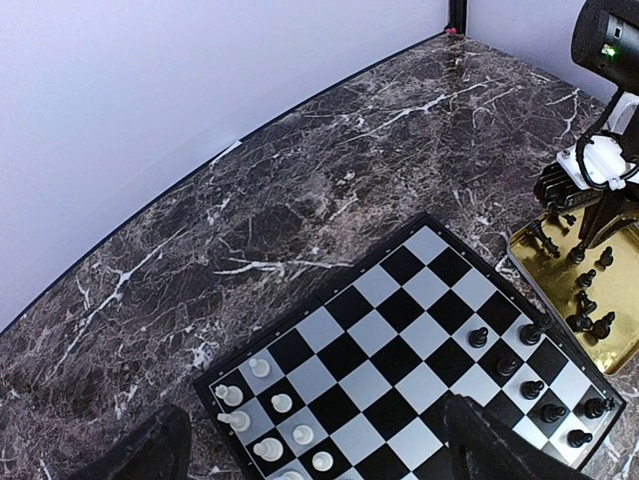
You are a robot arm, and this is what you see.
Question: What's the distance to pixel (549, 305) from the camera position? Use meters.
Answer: 0.260

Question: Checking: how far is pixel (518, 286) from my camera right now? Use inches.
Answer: 11.3

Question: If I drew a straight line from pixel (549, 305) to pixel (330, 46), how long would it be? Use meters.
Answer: 0.489

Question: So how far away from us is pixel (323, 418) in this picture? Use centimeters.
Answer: 24.7

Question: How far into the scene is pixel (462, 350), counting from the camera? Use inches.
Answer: 10.0

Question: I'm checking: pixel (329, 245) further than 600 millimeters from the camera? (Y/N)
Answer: N

